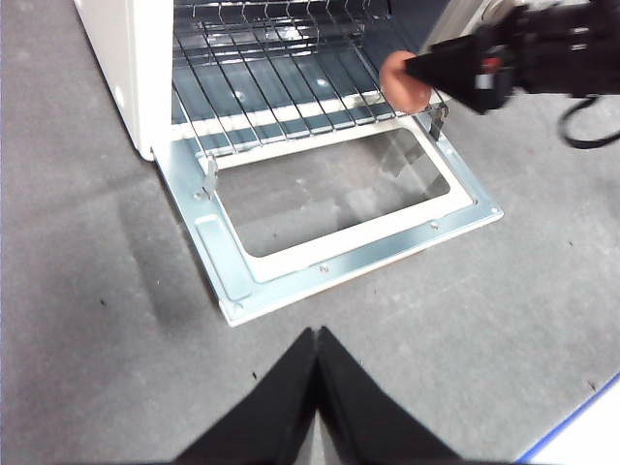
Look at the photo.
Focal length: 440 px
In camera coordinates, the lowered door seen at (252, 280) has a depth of 32.5 centimetres.
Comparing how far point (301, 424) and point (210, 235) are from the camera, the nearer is point (301, 424).
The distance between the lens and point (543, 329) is 43.5 centimetres.
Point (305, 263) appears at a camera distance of 34.5 centimetres.
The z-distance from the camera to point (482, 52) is 32.9 centimetres.
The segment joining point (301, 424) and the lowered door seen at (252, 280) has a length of 23.7 centimetres.
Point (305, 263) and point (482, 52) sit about 20.7 centimetres from each other.
